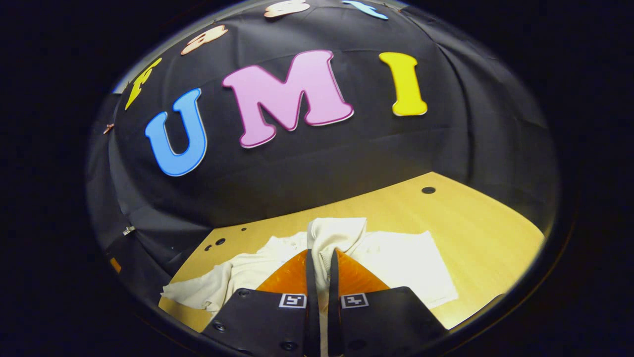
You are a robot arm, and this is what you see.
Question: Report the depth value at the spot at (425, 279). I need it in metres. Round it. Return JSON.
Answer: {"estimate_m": 0.18}

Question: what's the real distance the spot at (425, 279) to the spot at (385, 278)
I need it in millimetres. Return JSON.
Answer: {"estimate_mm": 79}

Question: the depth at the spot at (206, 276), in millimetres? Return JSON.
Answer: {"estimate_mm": 300}

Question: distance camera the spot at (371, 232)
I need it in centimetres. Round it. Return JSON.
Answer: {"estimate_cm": 37}

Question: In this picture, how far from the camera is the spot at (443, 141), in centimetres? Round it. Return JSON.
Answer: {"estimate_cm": 53}

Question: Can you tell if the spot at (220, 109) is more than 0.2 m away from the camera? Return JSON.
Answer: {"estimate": true}

